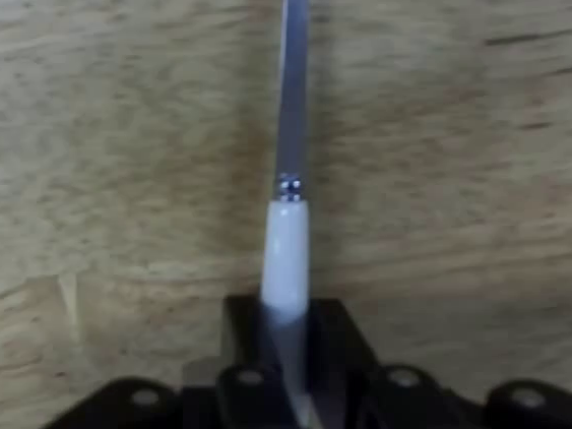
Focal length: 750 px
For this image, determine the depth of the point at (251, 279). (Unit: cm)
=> 17.7 cm.
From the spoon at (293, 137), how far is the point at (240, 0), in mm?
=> 31 mm.
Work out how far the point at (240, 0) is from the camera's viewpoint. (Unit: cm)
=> 15.9 cm.
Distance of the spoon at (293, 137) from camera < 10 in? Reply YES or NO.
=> YES.
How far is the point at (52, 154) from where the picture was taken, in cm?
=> 16.3 cm.
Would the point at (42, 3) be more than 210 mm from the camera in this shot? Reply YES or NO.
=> NO.
